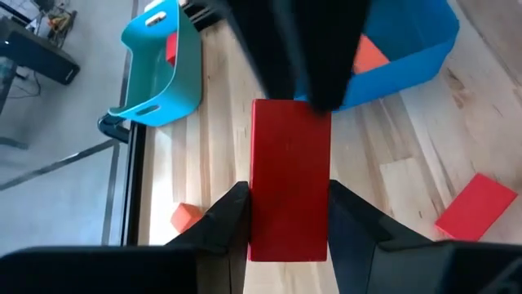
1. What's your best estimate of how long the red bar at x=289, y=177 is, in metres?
roughly 0.058 metres
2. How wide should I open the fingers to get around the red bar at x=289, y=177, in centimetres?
roughly 2.9 centimetres
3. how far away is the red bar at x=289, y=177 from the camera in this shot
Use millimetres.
roughly 95 millimetres
